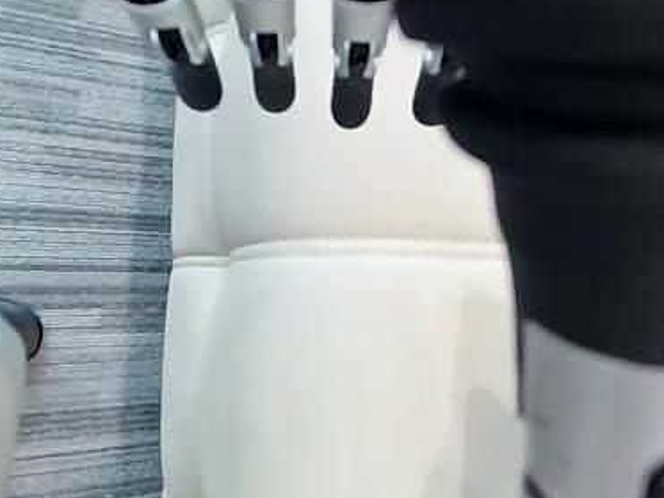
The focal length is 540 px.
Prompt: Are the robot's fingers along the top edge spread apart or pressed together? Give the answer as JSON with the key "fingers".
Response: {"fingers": "spread apart"}

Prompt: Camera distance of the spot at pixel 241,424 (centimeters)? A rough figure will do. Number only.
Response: 28

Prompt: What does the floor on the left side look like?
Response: Grey with streaky stripes

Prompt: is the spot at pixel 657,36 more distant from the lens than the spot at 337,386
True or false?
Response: False.

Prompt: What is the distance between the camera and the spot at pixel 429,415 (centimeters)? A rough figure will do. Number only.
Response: 24

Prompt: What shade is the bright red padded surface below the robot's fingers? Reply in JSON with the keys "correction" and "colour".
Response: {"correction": "The padded surface is not red", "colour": "white"}

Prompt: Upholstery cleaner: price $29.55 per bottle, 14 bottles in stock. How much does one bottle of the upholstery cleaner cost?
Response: One bottle of the upholstery cleaner costs $29.55.

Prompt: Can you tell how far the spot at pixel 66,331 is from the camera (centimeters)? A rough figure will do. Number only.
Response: 52

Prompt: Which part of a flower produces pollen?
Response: The anther

